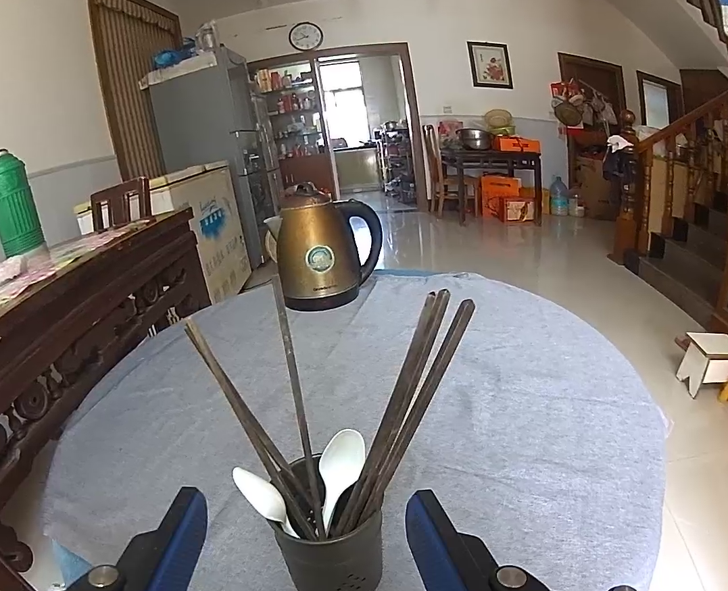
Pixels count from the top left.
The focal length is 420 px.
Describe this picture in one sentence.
A round table covered with a cloth stands in a tiled room, holding a kettle and a container of chopsticks and spoons, with a fridge, a doorway to a kitchen and a wooden staircase in the background.

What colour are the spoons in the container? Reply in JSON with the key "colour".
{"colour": "white"}

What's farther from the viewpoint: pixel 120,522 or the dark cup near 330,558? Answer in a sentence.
Pixel 120,522, it's more distant.

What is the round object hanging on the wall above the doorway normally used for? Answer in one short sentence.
It is a clock, used for telling the time.

